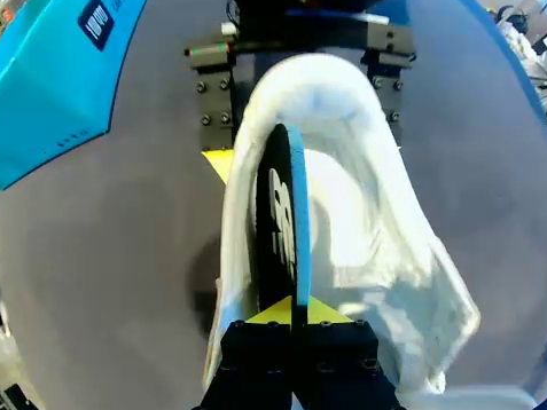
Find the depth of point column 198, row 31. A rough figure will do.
21 centimetres.
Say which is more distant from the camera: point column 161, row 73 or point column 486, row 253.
Point column 161, row 73.
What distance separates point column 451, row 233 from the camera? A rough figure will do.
17 centimetres.
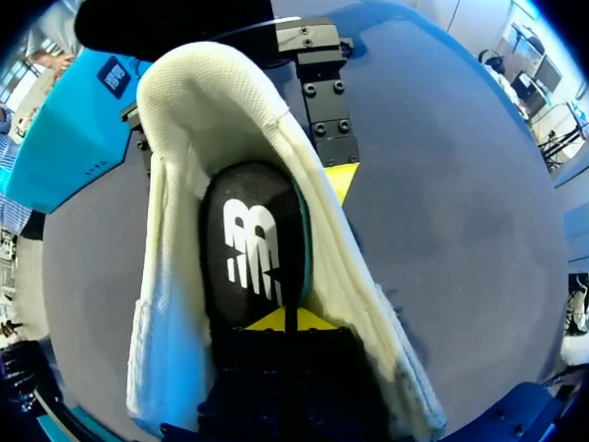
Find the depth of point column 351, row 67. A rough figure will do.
19 centimetres.
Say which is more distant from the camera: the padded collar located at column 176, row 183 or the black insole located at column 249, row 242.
The black insole.
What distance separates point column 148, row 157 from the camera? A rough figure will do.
10 centimetres.
